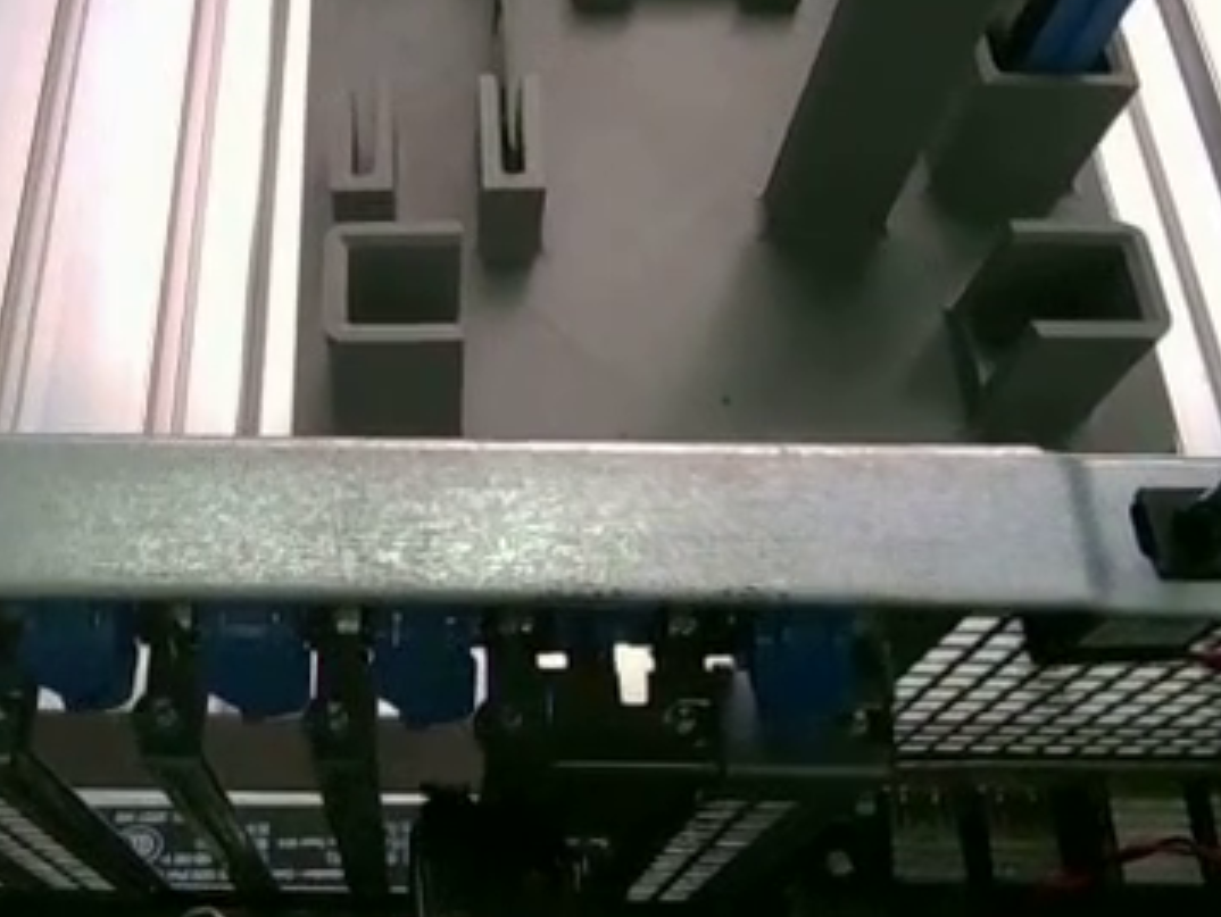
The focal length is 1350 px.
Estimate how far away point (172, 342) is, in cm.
33.3
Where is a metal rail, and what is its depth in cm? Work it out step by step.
Pixel: (352, 513)
Endpoints: (451, 601), (453, 441)
Apparent span = √((453 − 451)² + (601 − 441)²) = 160 px
Physical span ≈ 1.6 cm
Distance from the camera = focal length × physical span / apparent span = 1350 × 1.6 / 160 = 13.5 cm
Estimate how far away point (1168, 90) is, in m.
0.374
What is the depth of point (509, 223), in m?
0.328
